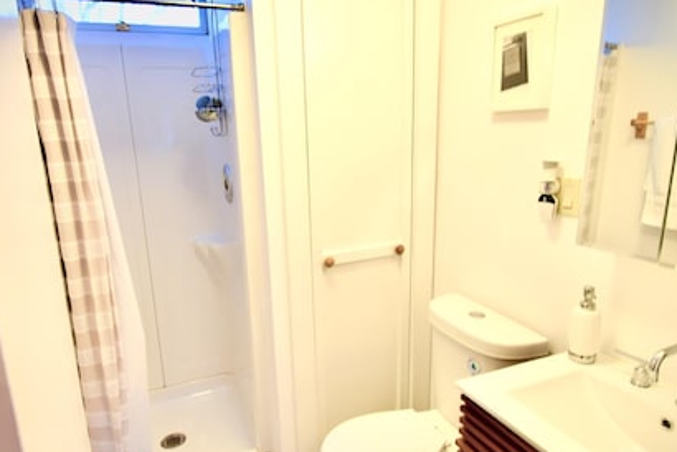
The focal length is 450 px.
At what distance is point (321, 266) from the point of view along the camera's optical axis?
1777 mm

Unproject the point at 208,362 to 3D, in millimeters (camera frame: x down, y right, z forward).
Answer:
(808, -768, 2619)

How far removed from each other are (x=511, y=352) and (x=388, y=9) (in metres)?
1.30

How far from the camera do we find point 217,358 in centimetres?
264

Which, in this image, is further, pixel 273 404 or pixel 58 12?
pixel 273 404

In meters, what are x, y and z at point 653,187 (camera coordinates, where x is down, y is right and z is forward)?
(-0.10, 0.79, 1.17)

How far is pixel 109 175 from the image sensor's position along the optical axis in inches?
90.3

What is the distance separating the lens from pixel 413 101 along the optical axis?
1838mm

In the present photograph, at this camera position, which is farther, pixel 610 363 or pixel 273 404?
pixel 273 404

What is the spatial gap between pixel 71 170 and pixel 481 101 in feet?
4.65

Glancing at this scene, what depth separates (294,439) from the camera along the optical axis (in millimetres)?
1846

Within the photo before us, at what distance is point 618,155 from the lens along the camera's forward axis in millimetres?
1247

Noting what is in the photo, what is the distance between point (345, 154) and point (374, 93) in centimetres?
26

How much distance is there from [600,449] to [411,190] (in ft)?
3.64

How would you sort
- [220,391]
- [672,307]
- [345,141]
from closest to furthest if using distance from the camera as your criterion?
1. [672,307]
2. [345,141]
3. [220,391]

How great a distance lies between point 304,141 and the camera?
166 centimetres

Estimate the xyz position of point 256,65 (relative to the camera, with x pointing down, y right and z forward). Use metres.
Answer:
(-0.54, -0.28, 1.56)

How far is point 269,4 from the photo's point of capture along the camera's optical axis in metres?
1.55

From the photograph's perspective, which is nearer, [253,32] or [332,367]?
[253,32]

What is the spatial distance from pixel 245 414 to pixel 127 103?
1679mm

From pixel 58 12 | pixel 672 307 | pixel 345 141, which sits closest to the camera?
pixel 672 307

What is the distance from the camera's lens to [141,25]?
2221mm

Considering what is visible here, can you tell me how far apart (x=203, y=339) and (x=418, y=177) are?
1.58 meters
